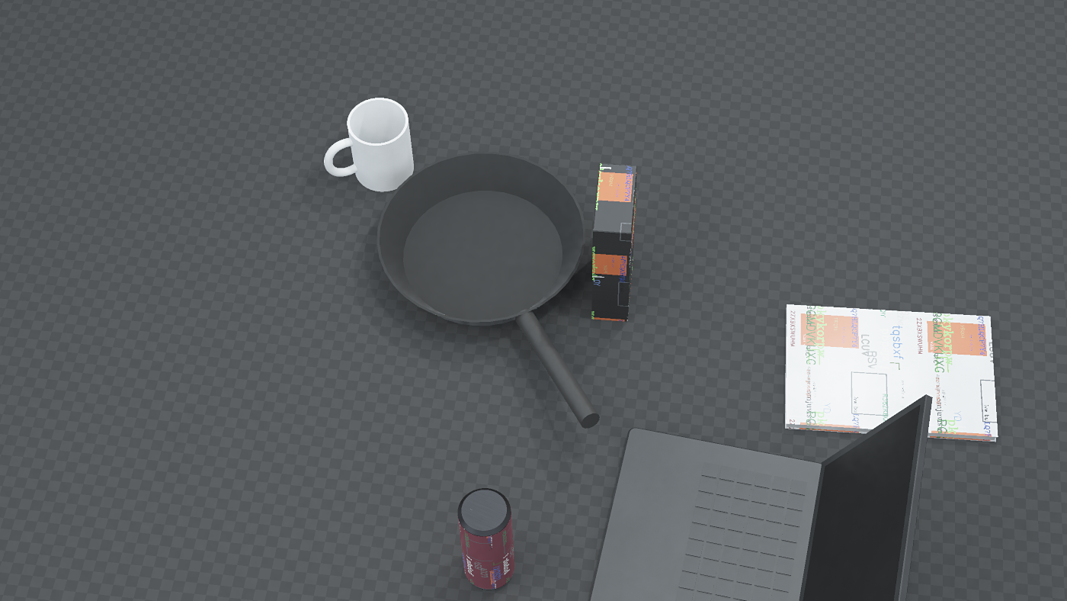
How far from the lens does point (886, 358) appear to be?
6.674ft

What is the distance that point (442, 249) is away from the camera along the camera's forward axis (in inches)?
84.08

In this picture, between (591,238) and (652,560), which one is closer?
(652,560)

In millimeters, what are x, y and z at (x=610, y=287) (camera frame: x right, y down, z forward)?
(85, -14, 2025)

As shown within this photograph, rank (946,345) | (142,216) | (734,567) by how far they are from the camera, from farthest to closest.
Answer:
(142,216) → (946,345) → (734,567)

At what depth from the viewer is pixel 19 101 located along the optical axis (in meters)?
2.28

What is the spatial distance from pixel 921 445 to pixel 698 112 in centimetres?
62.5

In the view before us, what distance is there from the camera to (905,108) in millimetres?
2243

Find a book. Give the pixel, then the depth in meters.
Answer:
[889,370], 2.025 meters

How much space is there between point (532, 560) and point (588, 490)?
0.10 meters

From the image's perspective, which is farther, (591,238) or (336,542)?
(591,238)

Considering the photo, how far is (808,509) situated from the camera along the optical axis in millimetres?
1933

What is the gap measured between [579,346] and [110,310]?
0.54m

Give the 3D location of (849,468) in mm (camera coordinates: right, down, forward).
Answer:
(327, 174, 1893)

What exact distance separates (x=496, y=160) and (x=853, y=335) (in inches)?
18.33

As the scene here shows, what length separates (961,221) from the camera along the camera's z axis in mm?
2148

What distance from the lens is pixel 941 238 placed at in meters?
2.13

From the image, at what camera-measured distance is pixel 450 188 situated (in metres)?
2.17

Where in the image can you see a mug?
[376, 146]
